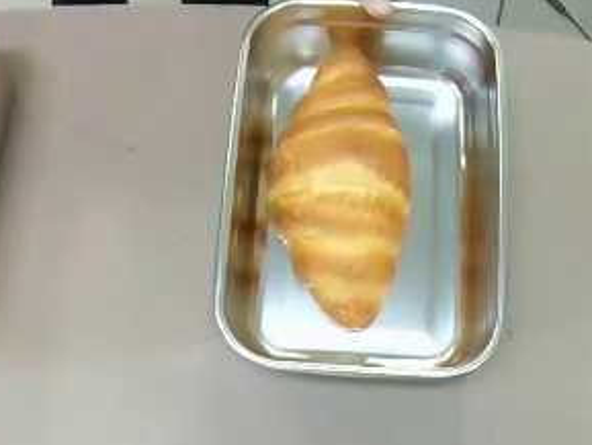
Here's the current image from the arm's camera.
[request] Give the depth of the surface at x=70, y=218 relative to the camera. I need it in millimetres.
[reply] 390 millimetres.
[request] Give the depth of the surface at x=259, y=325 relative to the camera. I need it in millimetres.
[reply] 365 millimetres.
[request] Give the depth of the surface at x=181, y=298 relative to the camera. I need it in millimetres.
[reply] 373 millimetres.
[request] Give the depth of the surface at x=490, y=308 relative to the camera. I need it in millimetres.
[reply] 318 millimetres.
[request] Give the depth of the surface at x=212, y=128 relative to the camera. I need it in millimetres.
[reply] 402 millimetres.
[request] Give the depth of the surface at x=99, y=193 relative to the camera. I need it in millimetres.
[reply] 394 millimetres.
